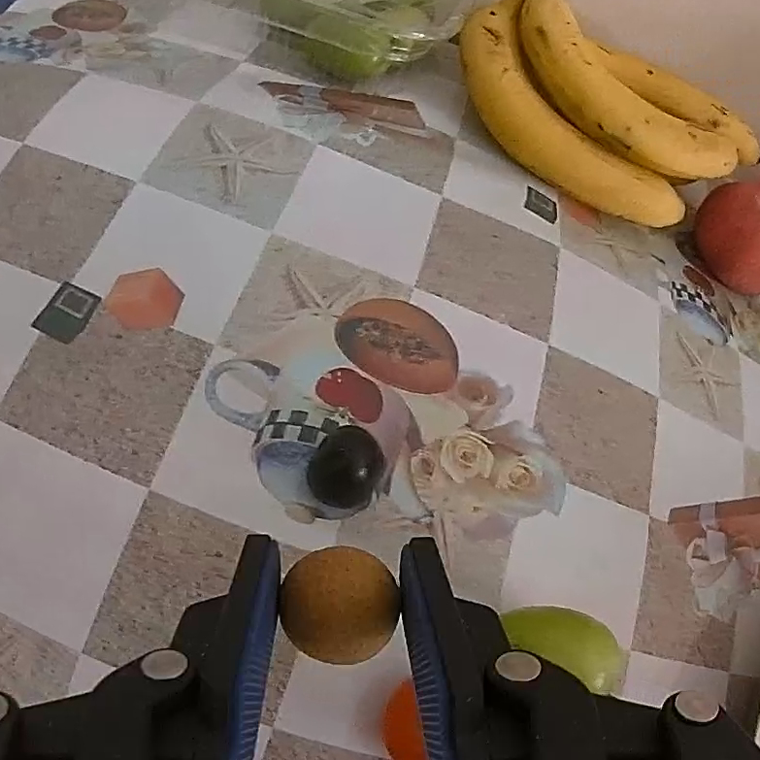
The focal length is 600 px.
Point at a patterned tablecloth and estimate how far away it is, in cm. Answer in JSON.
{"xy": [51, 448], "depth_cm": 19.5}
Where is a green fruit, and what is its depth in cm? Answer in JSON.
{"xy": [564, 644], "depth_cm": 16.8}
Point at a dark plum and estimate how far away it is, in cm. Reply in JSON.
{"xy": [345, 471], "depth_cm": 19.3}
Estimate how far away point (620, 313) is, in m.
0.279
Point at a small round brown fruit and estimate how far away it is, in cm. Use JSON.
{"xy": [340, 604], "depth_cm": 11.1}
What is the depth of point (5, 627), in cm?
16.5
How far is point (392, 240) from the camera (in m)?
0.265
